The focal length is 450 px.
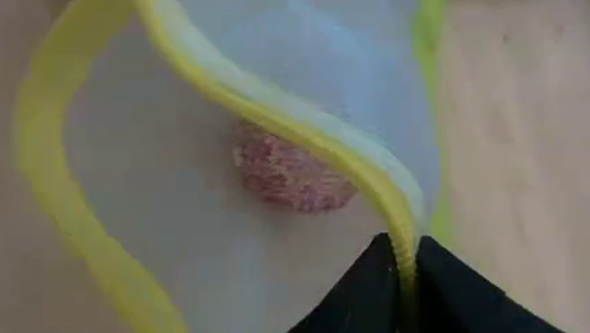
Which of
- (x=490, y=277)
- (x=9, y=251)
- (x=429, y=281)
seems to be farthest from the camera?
(x=490, y=277)

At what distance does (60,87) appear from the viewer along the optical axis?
0.793ft

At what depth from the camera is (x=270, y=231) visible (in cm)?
26.4

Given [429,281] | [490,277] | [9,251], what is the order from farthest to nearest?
1. [490,277]
2. [9,251]
3. [429,281]

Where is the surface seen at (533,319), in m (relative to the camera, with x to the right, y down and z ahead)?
(0.035, 0.023, 0.062)

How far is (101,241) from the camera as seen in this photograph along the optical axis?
23.6 centimetres

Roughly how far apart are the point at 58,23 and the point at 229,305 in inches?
6.59

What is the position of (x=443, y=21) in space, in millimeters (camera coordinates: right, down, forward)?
(113, -110, 337)

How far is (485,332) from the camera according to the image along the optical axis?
5.9 cm

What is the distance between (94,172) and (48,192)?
2.1 cm

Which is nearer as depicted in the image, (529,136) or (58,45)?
(58,45)

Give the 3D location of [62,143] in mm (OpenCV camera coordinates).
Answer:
(-112, -11, 238)

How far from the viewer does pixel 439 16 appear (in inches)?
12.95

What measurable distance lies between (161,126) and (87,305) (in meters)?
0.095

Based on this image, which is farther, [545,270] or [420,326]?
[545,270]

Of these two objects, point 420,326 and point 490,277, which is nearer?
point 420,326

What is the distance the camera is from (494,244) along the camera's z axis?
323 mm

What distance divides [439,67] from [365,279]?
283 millimetres

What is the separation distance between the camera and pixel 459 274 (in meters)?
0.078

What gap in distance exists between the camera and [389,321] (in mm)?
67

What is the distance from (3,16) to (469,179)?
29.0 centimetres

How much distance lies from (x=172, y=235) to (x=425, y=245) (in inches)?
7.02

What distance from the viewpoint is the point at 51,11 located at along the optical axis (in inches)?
9.59
